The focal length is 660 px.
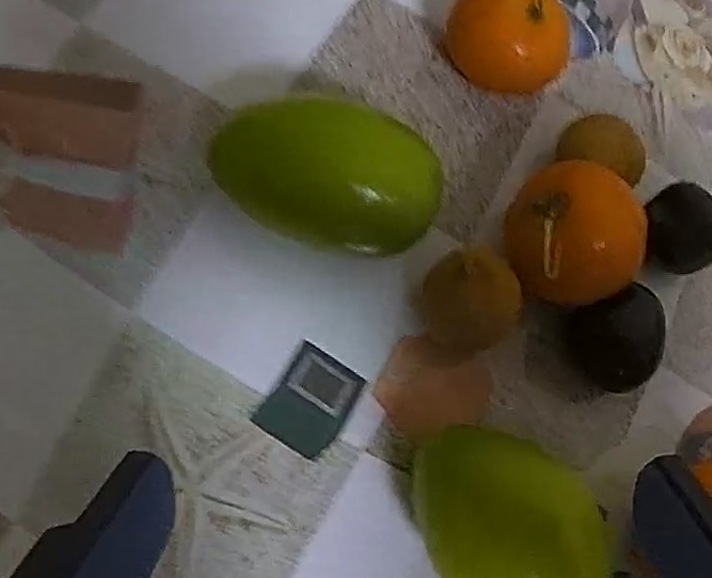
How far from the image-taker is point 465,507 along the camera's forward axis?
0.132 metres

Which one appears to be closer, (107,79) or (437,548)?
(437,548)

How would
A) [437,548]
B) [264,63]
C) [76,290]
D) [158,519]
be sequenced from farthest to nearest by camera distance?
1. [264,63]
2. [76,290]
3. [437,548]
4. [158,519]

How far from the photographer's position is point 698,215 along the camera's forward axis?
16.8cm

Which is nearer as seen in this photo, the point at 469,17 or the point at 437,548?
the point at 437,548

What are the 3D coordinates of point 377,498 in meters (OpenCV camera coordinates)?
(0.005, 0.052, 0.156)

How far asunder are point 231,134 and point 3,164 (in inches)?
2.72

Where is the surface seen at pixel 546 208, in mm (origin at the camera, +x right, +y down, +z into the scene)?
(45, -19, 152)

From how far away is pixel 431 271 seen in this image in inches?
6.20

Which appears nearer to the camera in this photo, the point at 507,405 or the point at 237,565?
the point at 237,565

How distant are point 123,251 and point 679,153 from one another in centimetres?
17.6

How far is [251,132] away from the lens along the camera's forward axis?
5.71 inches

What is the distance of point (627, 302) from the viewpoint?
157 mm

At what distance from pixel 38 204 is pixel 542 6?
0.486ft

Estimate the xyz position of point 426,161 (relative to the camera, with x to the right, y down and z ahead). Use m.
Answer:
(0.016, -0.029, 0.148)

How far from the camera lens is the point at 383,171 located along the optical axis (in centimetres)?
14.4

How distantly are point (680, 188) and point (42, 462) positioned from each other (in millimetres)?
187

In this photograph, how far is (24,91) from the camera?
6.51 inches

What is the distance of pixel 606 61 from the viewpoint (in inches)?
7.93

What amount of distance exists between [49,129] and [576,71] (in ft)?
0.537

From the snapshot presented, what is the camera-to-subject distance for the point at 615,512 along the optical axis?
16.5 cm

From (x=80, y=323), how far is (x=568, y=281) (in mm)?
121

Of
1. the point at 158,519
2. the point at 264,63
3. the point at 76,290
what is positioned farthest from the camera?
the point at 264,63
